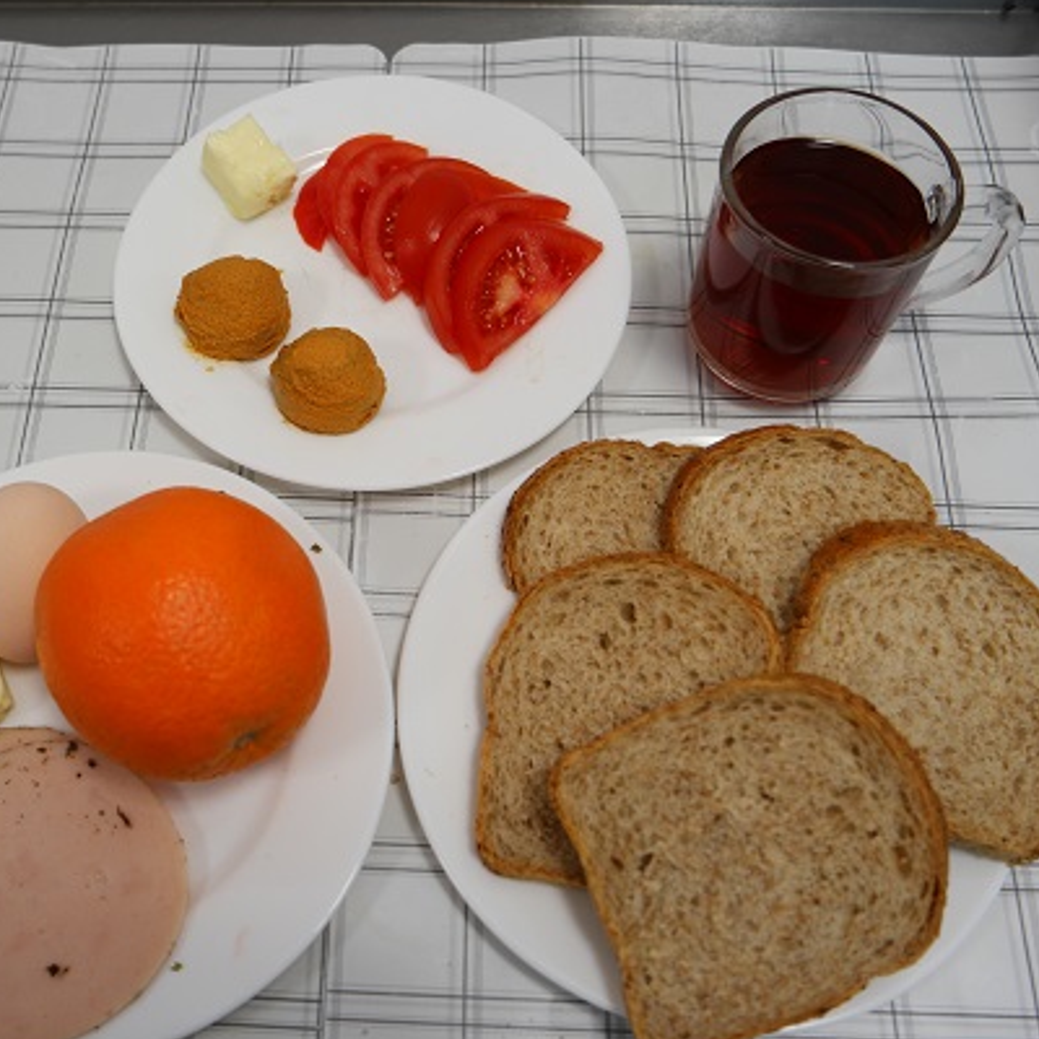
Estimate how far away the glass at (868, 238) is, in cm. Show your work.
Opposite edges: (702, 234), (1021, 234)
Actual size: about 11.2 cm
Size in pixels = 1021 - 702 = 319 px
Focal length: about 1120 px
Distance = focal length * actual size / size in pixels = 1120 * 11.2 / 319 = 39.3 cm
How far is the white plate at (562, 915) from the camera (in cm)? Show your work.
Opposite edges: (427, 574), (926, 977)
Actual size: about 20.5 cm
Size in pixels = sqrt((926 - 427)^2 + (977 - 574)^2) = 641 px
Distance = focal length * actual size / size in pixels = 1120 * 20.5 / 641 = 35.8 cm
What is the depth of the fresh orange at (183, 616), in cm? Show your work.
Opposite edges: (34, 633), (329, 633)
Actual size: about 8.7 cm
Size in pixels = 329 - 34 = 295 px
Distance = focal length * actual size / size in pixels = 1120 * 8.7 / 295 = 33.0 cm
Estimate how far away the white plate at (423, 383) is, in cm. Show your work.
Opposite edges: (112, 281), (631, 281)
Actual size: about 20.1 cm
Size in pixels = 631 - 112 = 519 px
Distance = focal length * actual size / size in pixels = 1120 * 20.1 / 519 = 43.4 cm
